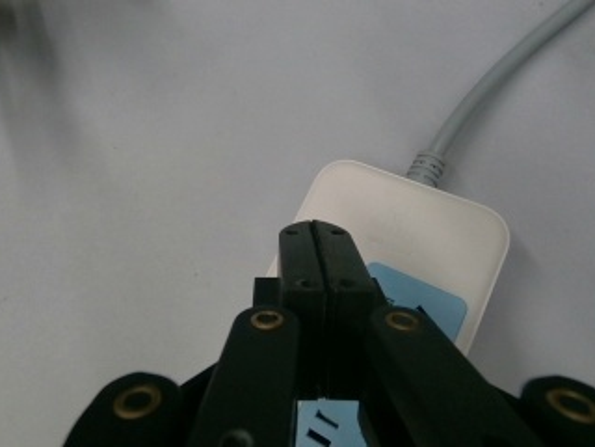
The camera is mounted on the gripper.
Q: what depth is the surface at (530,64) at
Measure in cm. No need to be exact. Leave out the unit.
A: 18
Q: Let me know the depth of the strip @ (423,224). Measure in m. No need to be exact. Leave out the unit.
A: 0.14
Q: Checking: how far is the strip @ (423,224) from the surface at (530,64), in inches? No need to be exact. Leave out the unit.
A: 4
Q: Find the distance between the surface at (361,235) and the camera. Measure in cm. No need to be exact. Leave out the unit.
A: 15
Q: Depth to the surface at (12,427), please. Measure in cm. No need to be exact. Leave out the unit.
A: 18
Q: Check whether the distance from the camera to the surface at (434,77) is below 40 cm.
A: Yep
